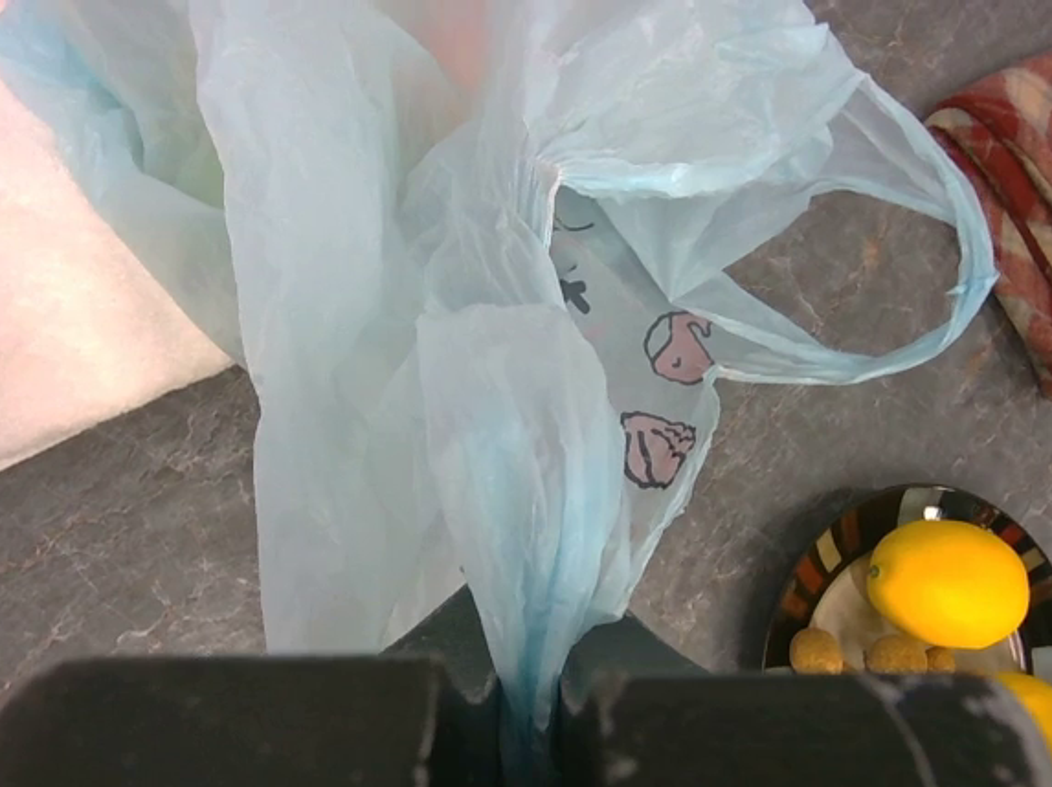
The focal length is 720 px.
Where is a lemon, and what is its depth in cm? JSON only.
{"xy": [946, 578], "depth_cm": 35.4}
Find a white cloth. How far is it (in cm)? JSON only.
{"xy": [65, 338], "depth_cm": 27.8}
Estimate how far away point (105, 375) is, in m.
0.285
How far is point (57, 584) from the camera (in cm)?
30.2
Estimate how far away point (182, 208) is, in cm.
28.5
